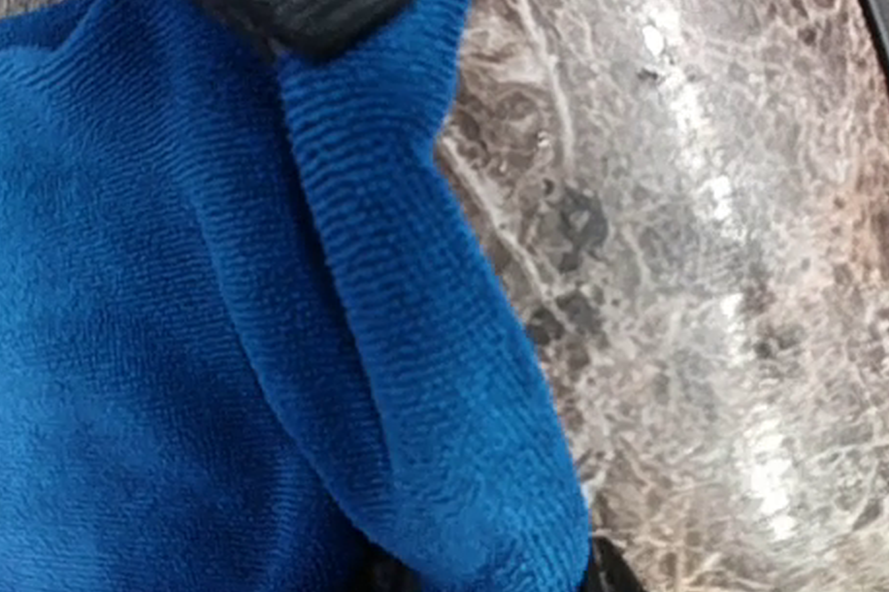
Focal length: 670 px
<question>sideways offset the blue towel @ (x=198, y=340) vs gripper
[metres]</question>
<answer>left: 0.047 metres</answer>
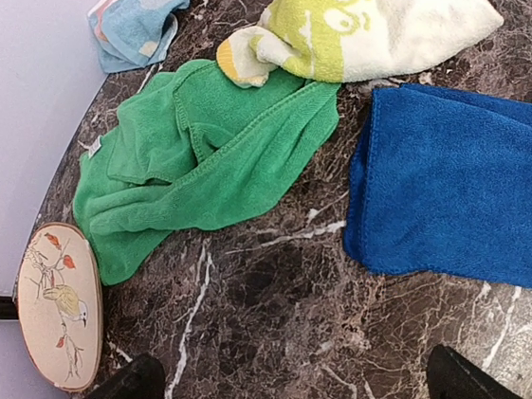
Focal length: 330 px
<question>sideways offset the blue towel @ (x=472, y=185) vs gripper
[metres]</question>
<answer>right: 0.123 metres</answer>
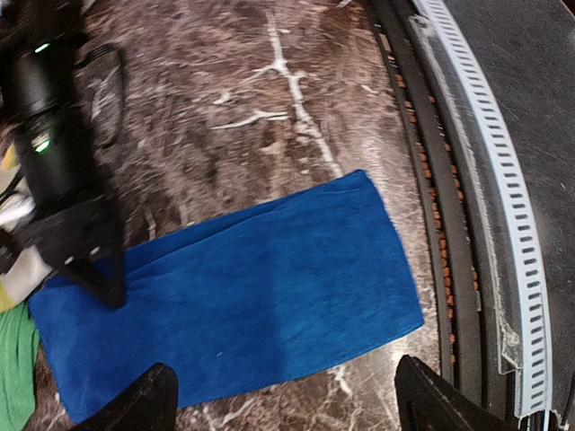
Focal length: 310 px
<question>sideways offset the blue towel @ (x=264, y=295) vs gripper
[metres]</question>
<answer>left: 0.014 metres</answer>
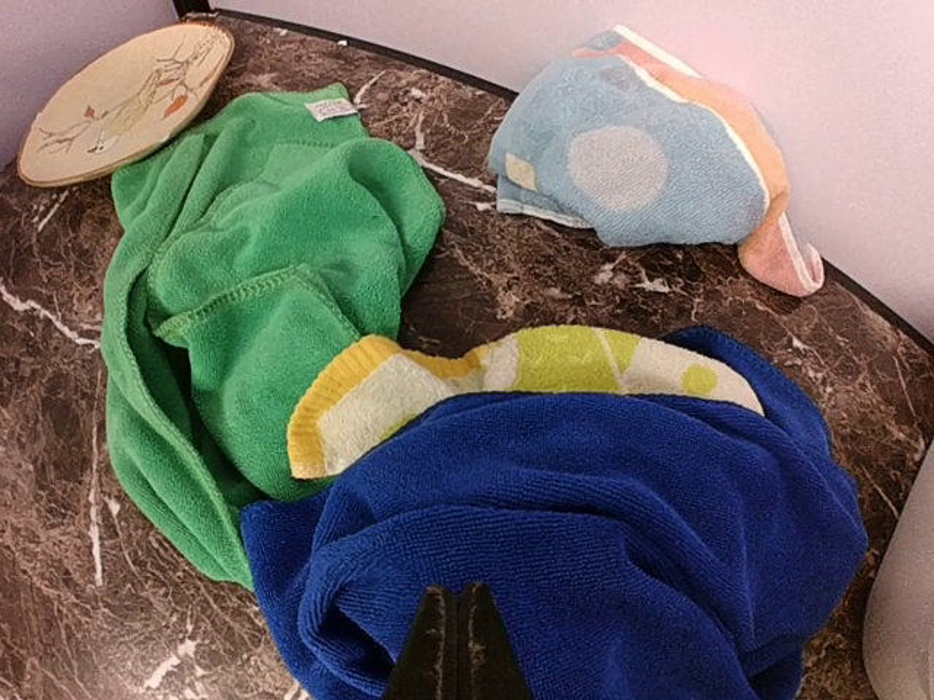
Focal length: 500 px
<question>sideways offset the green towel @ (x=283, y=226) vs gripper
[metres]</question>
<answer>left: 0.084 metres</answer>
